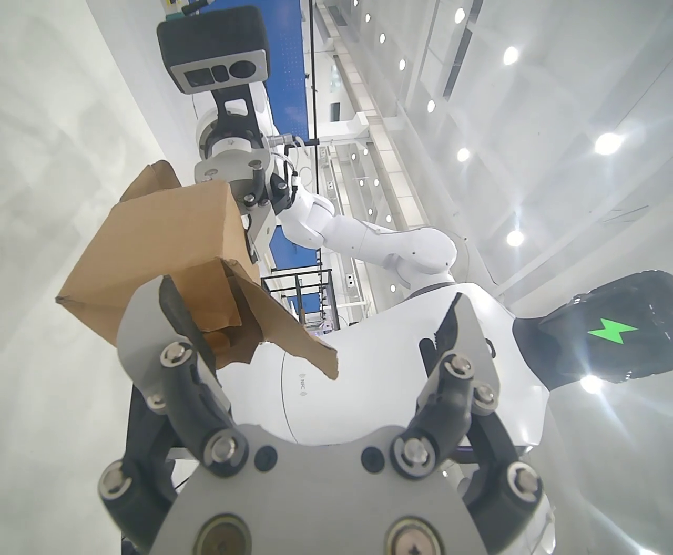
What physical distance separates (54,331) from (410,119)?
6.650 m

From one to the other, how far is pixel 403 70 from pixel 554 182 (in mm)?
3984

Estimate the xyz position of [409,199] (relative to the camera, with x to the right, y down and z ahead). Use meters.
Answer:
(1.943, -1.809, 5.495)

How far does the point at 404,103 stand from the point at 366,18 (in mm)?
2630

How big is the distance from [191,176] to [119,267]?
240.4cm

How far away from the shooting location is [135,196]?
0.189 m

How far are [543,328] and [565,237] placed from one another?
4.049m

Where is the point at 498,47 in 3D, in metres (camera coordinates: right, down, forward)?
(2.603, -3.458, 3.370)

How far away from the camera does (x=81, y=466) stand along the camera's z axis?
0.792 feet

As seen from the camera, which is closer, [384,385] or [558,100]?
[384,385]

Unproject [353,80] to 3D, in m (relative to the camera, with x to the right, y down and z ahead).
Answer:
(0.845, -5.309, 6.414)

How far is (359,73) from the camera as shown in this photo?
6.447 meters

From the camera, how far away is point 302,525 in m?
0.049

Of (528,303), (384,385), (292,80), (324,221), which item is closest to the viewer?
(384,385)

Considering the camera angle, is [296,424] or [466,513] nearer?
[466,513]

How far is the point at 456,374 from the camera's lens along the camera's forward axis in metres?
0.076

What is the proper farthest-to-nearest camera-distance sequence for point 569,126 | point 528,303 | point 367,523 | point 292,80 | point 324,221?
point 528,303
point 569,126
point 292,80
point 324,221
point 367,523

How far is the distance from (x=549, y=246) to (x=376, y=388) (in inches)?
174.39

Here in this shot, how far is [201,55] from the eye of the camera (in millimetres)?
143

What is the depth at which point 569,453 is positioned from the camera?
2945mm

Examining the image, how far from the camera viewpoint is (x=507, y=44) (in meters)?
3.247

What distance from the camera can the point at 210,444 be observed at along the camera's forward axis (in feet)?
0.191

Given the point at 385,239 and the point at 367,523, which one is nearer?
the point at 367,523
